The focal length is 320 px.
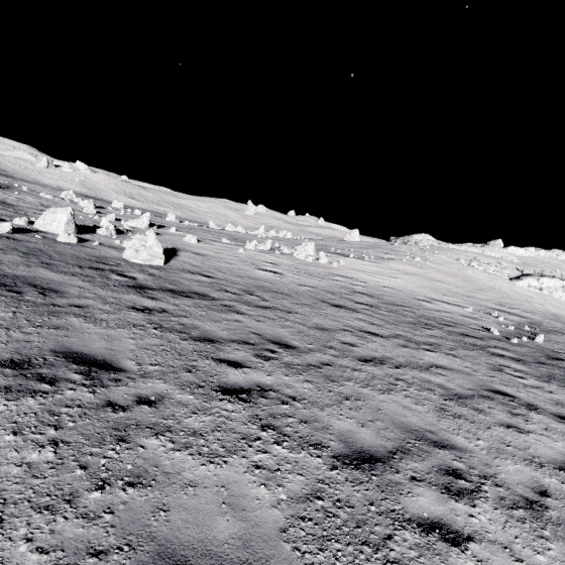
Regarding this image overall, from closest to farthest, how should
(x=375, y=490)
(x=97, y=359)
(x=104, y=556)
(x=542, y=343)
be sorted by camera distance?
(x=104, y=556)
(x=375, y=490)
(x=97, y=359)
(x=542, y=343)

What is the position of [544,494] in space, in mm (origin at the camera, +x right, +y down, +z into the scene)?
(3779, 3062, 4610)

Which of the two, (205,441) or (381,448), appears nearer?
(205,441)

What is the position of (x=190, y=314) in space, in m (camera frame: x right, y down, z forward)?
(-2.46, 0.85, 8.74)

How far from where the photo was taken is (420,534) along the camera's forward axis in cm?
346

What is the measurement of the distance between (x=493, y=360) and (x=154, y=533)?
11797 millimetres

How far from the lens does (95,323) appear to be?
6785 mm

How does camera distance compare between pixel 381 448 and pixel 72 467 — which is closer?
pixel 72 467

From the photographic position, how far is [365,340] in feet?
33.0

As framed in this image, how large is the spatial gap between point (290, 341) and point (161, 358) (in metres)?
3.46

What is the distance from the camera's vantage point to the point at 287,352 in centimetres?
765

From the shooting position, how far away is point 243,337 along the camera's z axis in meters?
7.97

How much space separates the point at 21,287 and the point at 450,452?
377 inches

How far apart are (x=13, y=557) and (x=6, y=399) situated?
2173 mm

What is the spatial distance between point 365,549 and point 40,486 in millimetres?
3067

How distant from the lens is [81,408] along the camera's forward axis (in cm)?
416

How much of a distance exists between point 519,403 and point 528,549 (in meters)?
5.26

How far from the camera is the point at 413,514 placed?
3.71 metres

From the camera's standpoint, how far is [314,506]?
3.49 meters

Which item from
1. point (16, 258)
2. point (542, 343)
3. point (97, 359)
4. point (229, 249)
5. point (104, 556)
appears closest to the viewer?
point (104, 556)

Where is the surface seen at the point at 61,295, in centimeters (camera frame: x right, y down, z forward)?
(-530, 30, 791)

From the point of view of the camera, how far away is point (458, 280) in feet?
110

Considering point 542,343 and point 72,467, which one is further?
point 542,343
